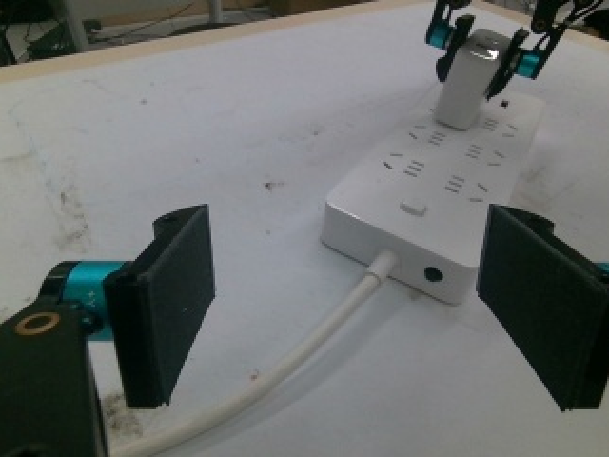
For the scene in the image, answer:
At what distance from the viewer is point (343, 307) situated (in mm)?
193

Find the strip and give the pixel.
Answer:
[438,204]

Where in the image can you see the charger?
[467, 90]

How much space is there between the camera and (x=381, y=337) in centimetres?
19.7

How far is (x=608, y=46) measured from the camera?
0.52 meters

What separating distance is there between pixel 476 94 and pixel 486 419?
195mm

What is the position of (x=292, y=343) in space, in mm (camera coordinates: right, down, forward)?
(-6, 54, 192)

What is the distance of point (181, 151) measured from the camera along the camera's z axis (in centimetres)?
30.0

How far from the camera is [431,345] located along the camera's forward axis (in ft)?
0.64

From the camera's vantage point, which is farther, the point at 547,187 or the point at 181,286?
the point at 547,187

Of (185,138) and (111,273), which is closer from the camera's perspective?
(111,273)

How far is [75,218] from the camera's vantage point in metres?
0.24

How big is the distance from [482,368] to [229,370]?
0.12 metres

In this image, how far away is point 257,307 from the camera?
206mm

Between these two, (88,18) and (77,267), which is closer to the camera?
(77,267)

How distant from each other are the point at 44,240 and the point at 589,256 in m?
0.32

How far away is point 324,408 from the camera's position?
0.17m

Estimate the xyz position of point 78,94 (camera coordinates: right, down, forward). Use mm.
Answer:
(-193, -115, 354)

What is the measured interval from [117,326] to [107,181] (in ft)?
0.73
